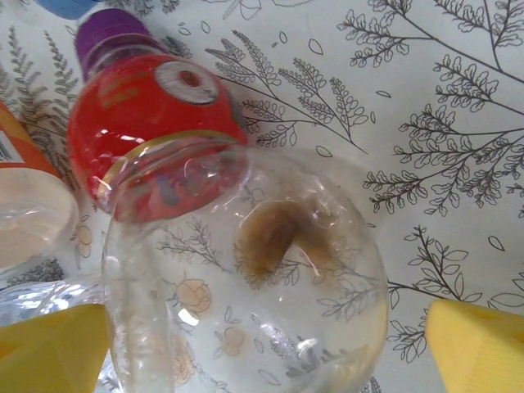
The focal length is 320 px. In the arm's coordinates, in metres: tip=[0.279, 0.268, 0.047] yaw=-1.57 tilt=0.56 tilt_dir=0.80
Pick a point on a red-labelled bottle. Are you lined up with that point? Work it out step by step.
Red-labelled bottle: pixel (155, 131)
Going straight down, the gripper lands at: (302, 283)
Error right in the picture ≈ -0.032 m
Error up in the picture ≈ 0.055 m
Picture right, in the arm's axes = (cos(yaw), sin(yaw)) = (cos(-1.57), sin(-1.57)) = (0.001, -1.000)
Picture up, in the arm's axes = (-sin(yaw), cos(yaw)) = (1.000, 0.001)
Move = error right * picture right + error up * picture up = -0.032 * (0.001, -1.000) + 0.055 * (1.000, 0.001) = (0.055, 0.032) m
Target = tip + move = (0.279, 0.268) + (0.055, 0.032) = (0.334, 0.300) m
Length of the move = sqrt(0.055^2 + 0.032^2) = 0.064 m
Lined up (within 0.02 m)? 0.064 >= 0.02, so no
